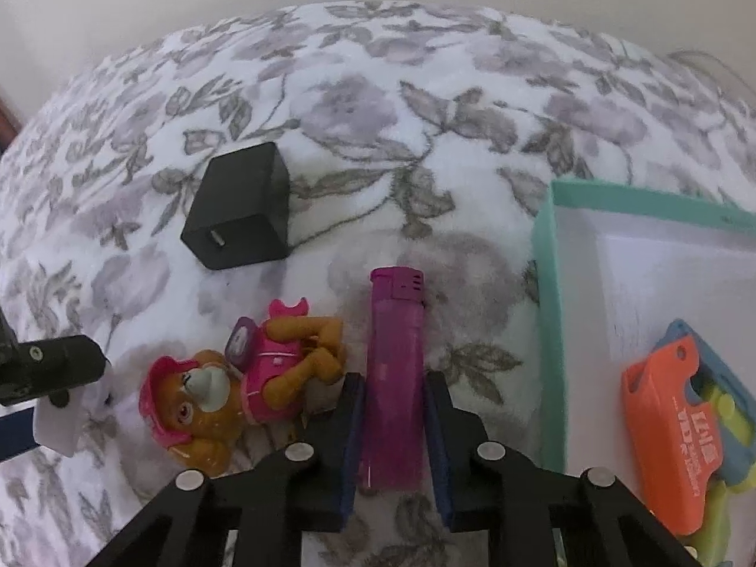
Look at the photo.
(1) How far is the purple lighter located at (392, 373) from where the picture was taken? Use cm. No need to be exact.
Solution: Roughly 12 cm from the viewpoint.
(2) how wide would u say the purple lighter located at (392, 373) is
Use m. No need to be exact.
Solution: Something like 0.02 m.
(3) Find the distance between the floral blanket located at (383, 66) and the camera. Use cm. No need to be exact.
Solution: Roughly 22 cm.
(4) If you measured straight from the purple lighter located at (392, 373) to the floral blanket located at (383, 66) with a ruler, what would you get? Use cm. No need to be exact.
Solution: Somewhere around 20 cm.
